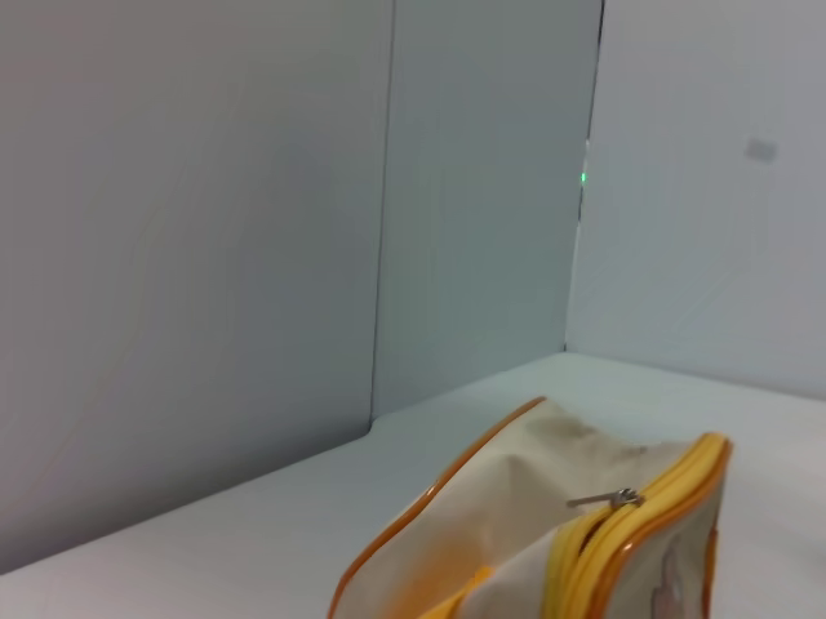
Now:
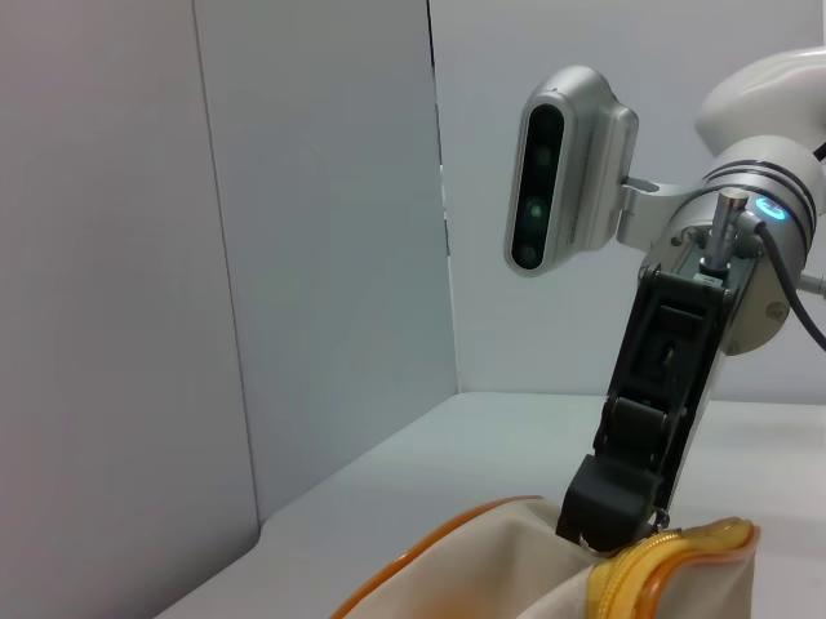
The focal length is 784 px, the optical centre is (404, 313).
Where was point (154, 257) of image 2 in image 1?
[326, 168]
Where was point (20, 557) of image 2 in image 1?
[187, 393]
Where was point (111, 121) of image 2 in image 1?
[313, 42]
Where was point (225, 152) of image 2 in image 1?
[398, 85]
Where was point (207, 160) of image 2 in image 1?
[382, 90]
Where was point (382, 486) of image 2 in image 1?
[481, 413]
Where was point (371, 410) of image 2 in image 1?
[480, 347]
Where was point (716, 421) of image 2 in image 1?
[814, 418]
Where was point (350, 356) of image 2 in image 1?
[471, 293]
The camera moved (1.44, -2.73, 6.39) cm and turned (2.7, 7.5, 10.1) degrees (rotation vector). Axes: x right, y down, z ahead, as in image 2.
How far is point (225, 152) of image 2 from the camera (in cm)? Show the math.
Same point in image 1: (398, 85)
Lens distortion: small
Without the rotation = (398, 85) rotated by (-2.7, -7.5, -10.1) degrees = (259, 135)
Parallax in x = 259 - 225 = 34 px
Pixels from centre = 259 - 404 = -145 px
Depth = (focal length · move right - pixels from centre · move ahead) / parallax = (784 · 1.44 - (-145) · 6.39) / 34 = (1128.96 - (-926.55)) / 34 = 2055.51 / 34 = 60.5 cm
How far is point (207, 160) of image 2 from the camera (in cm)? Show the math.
Same point in image 1: (382, 90)
Lens distortion: small
Without the rotation = (382, 90) rotated by (-2.7, -7.5, -10.1) degrees = (244, 143)
Parallax in x = 244 - 207 = 37 px
Pixels from centre = 244 - 404 = -160 px
Depth = (focal length · move right - pixels from centre · move ahead) / parallax = (784 · 1.44 - (-160) · 6.39) / 37 = (1128.96 - (-1022.4)) / 37 = 2151.36 / 37 = 58.1 cm
